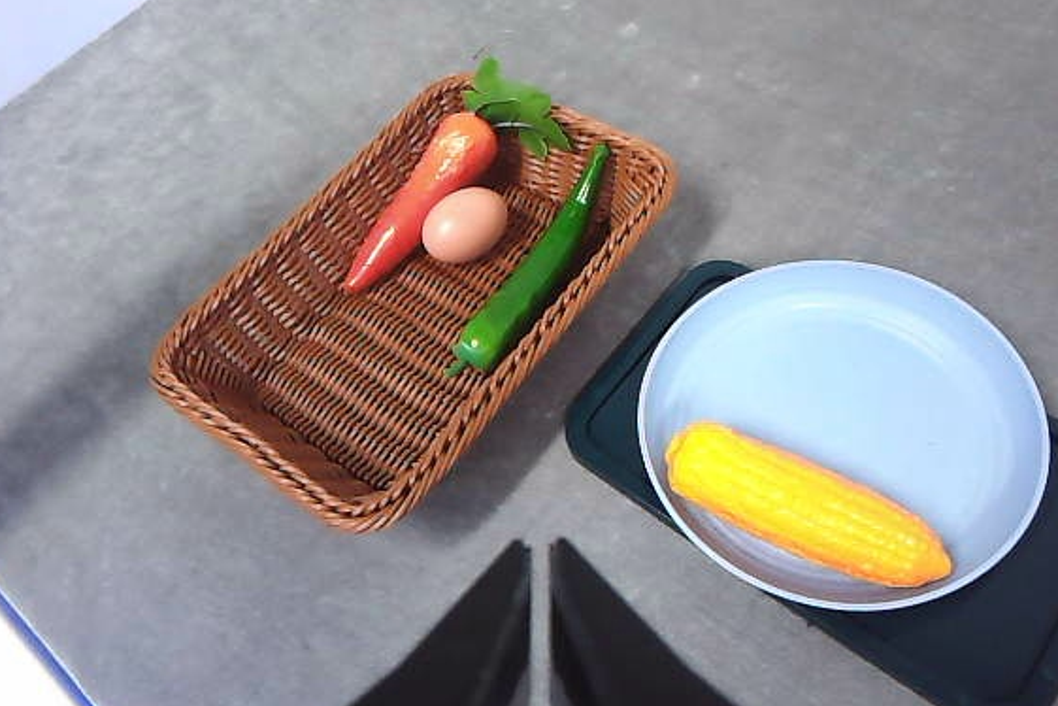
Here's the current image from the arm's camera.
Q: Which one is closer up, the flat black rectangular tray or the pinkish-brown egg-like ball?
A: The flat black rectangular tray
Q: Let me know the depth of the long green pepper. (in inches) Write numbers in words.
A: Twenty inches
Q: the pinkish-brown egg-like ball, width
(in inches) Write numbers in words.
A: Two inches
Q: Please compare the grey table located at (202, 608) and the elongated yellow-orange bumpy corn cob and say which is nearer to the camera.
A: The elongated yellow-orange bumpy corn cob
